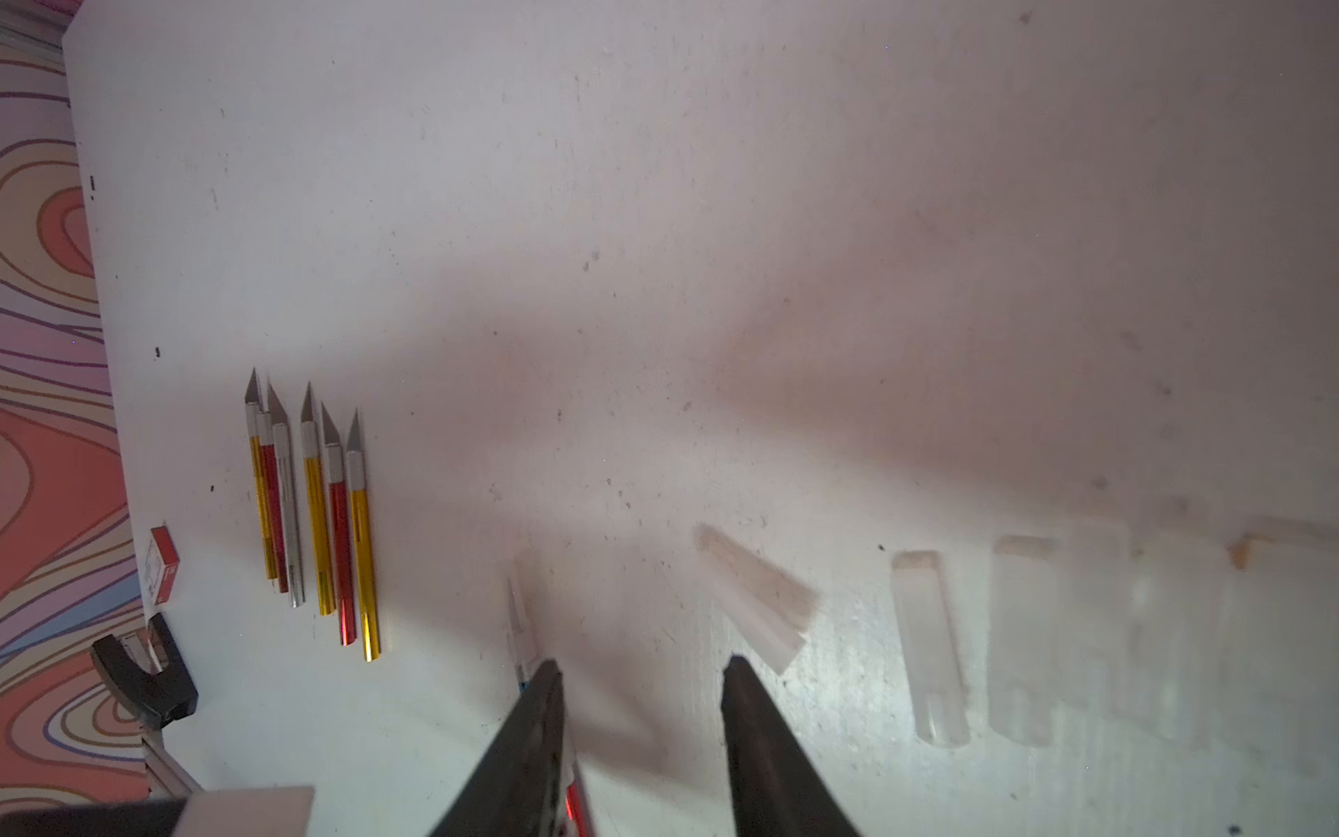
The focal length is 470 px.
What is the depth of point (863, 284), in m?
0.131
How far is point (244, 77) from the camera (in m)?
0.296
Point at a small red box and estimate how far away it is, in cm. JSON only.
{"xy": [162, 564], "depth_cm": 43.7}
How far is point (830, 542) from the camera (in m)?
0.143
